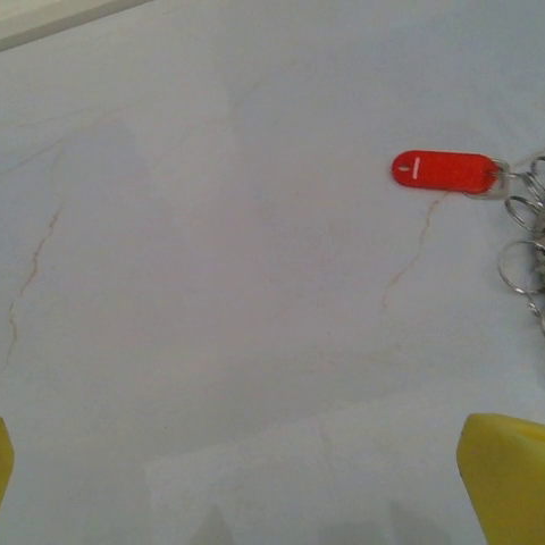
Prompt: Compute the up-down displacement of the red-tagged key from the gripper's pointing axis in the gripper frame.
A: 2.3 centimeters down
B: 2.3 centimeters up
Response: B

Prompt: Along the approach axis only, how far from the fingertips to the red-tagged key?
A: 14.8 centimeters
B: 26.2 centimeters
Response: A

